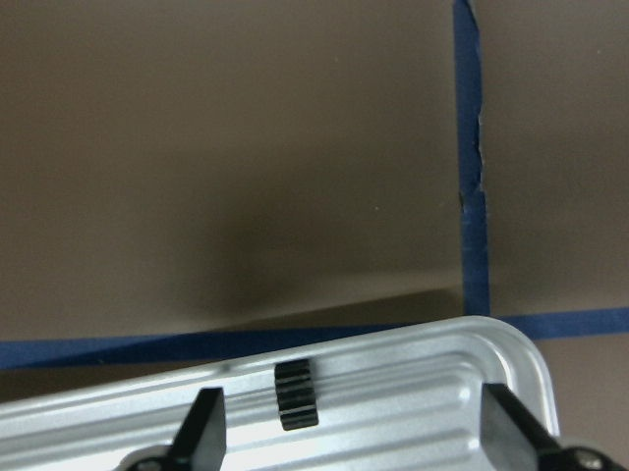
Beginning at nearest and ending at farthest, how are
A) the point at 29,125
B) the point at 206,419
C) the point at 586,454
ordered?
the point at 586,454 < the point at 206,419 < the point at 29,125

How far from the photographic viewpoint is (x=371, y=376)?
167mm

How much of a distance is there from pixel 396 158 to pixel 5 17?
151 millimetres

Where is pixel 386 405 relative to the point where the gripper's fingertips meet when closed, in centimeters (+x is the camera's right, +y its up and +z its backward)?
(1.4, -0.5, -0.8)

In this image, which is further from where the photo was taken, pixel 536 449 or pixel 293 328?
pixel 293 328

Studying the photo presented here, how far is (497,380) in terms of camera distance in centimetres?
16.9

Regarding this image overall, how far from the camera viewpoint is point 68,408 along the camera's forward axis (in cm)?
16.0

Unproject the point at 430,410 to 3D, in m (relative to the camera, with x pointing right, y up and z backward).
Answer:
(0.042, -0.065, -0.168)

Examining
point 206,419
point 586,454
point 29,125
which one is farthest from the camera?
point 29,125

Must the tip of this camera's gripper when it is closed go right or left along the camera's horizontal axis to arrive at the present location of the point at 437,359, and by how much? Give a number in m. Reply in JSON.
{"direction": "right", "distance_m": 0.033}

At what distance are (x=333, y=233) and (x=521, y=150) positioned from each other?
0.077 m

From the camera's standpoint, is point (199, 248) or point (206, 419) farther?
point (199, 248)

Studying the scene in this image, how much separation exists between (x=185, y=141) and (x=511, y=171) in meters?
0.122

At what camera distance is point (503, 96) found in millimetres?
172

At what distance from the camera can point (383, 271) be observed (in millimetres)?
170

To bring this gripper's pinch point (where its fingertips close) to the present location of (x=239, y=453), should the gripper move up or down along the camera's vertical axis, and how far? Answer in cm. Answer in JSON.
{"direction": "down", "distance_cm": 2.1}

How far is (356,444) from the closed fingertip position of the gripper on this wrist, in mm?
21

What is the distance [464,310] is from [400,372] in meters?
0.033

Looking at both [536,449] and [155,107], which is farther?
[155,107]

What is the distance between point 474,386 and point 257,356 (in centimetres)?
8.1

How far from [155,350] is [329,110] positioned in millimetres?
109

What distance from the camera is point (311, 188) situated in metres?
0.169

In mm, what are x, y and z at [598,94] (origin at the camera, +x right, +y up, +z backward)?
(107, 54, -174)

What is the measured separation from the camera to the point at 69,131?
0.165m

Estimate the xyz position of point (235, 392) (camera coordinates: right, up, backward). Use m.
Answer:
(-0.029, -0.056, -0.165)

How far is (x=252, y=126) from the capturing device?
0.168m

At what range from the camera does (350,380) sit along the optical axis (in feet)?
0.547
